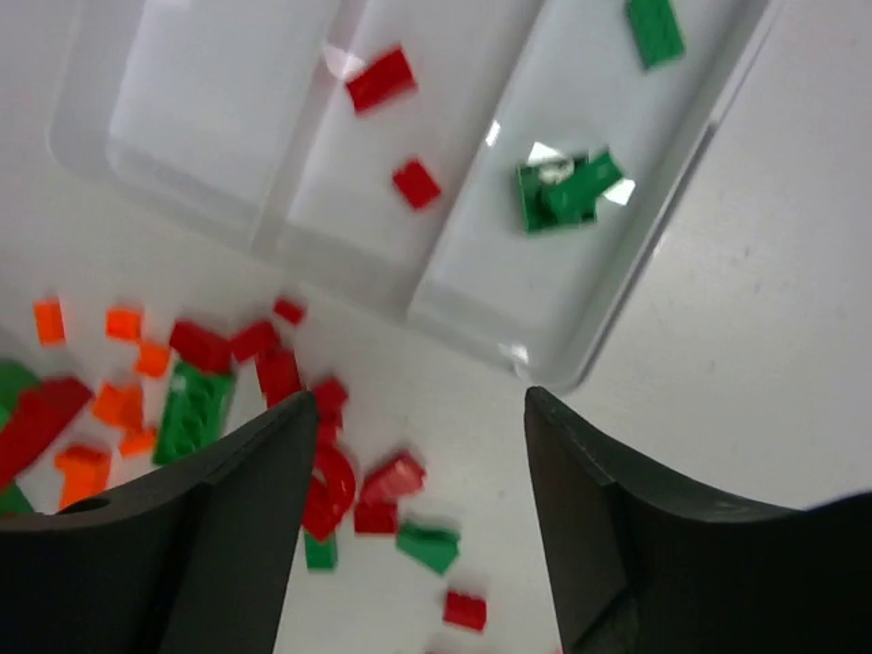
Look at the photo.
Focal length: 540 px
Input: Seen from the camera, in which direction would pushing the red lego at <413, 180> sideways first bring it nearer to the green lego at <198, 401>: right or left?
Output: Left
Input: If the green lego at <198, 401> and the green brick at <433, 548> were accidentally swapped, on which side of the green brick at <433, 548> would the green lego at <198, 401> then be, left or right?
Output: Right
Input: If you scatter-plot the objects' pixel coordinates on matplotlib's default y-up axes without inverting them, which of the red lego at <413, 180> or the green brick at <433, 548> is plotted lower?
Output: The red lego
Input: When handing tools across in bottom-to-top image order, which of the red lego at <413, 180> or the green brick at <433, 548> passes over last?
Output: The red lego
